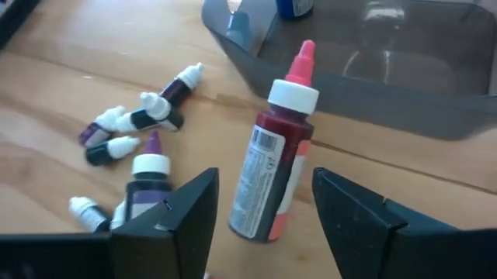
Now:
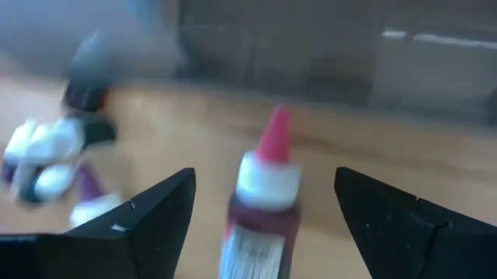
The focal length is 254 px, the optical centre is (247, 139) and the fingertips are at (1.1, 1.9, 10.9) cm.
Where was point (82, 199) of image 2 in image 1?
[145, 153]
